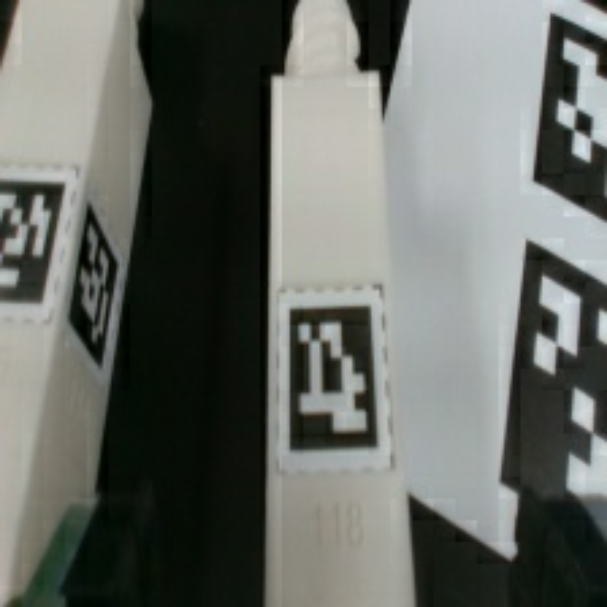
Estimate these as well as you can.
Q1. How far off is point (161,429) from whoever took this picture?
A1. Its depth is about 5.0 inches.

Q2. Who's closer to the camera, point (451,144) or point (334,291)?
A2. Should be point (334,291).

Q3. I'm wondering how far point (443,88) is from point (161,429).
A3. About 4.6 inches.

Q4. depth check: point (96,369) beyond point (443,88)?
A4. Nope.

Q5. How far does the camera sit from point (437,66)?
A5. Around 6.3 inches.

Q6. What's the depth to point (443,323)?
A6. Somewhere near 5.3 inches.

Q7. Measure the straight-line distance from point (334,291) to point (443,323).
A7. The distance is about 1.8 inches.

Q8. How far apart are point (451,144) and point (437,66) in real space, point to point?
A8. Around 0.8 inches, point to point.

